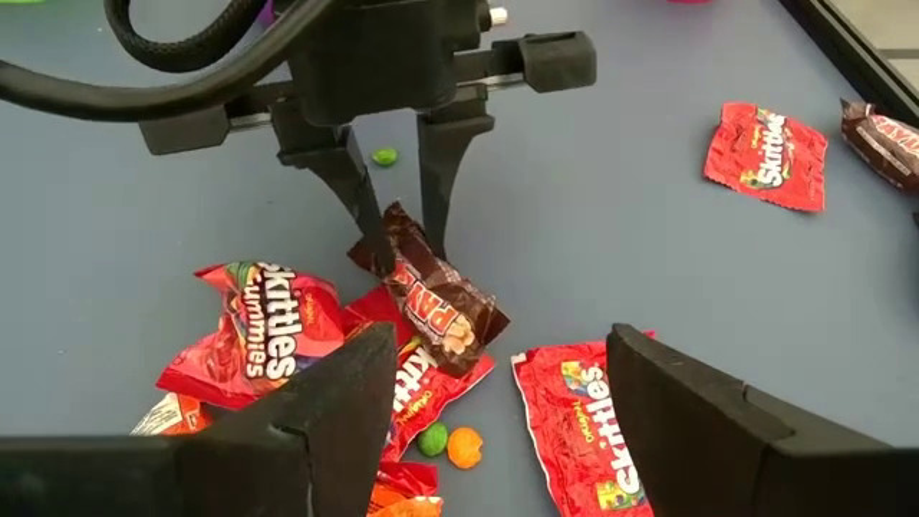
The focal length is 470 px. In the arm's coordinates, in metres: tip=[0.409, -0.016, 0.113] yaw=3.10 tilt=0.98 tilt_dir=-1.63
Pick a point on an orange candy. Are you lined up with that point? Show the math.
Orange candy: pixel (464, 444)
Going straight down, the gripper lands at: (481, 454)
Offset right in the picture ≈ -0.007 m
Offset up in the picture ≈ 0.004 m
Picture right, in the arm's axes = (cos(yaw), sin(yaw)) = (cos(3.10), sin(3.10)) = (-0.999, 0.042)
Picture up, in the arm's axes = (-sin(yaw), cos(yaw)) = (-0.042, -0.999)
Move = offset right · picture right + offset up · picture up = -0.007 · (-0.999, 0.042) + 0.004 · (-0.042, -0.999) = (0.007, -0.004) m
New position = tip + move = (0.409, -0.016) + (0.007, -0.004) = (0.416, -0.020) m
Distance to move = √(0.007² + (-0.004)²) = 0.008 m
Lined up (within 0.02 m)? 0.008 < 0.02, so yes
